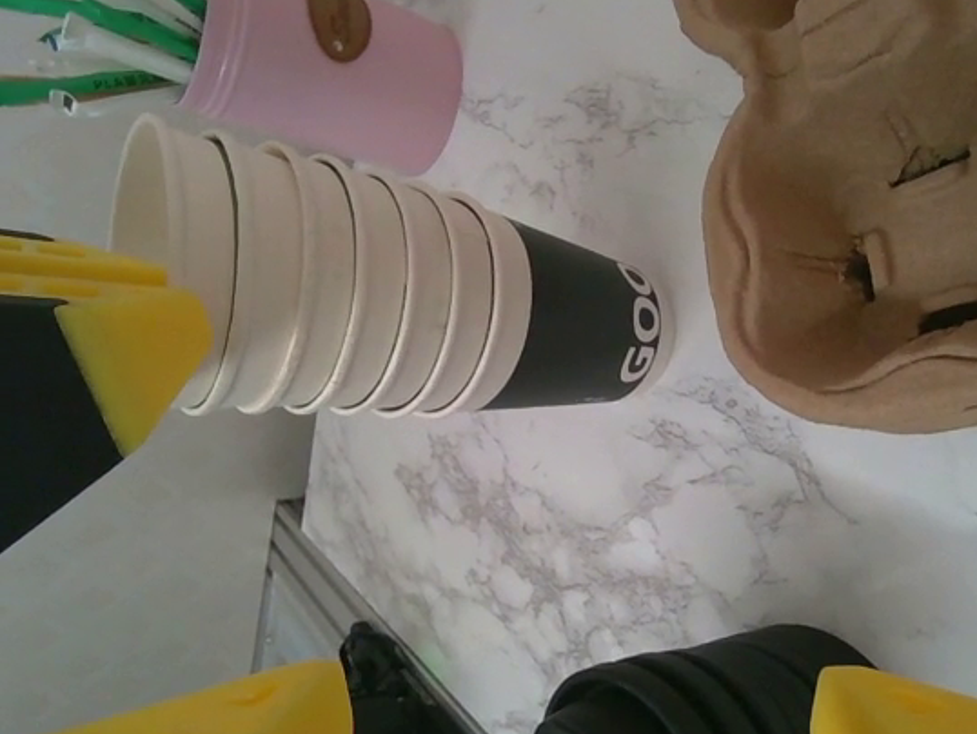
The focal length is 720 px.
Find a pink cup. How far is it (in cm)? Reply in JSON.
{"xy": [333, 80], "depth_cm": 42.9}
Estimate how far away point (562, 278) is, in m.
0.271
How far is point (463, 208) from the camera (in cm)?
25.1
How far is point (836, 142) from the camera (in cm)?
21.0
